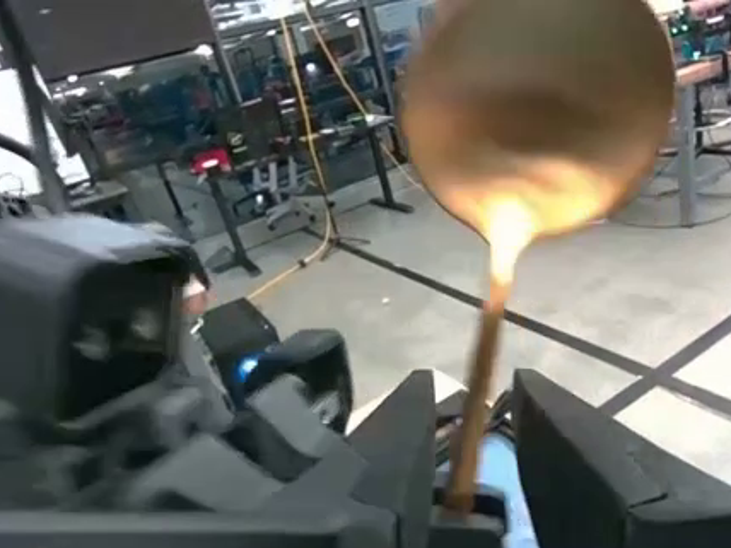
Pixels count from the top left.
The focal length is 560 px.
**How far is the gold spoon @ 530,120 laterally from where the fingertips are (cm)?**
Right: 1.6 cm.

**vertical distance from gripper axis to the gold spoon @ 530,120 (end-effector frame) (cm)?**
Up: 4.9 cm.

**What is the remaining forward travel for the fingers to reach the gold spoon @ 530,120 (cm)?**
6.3 cm.

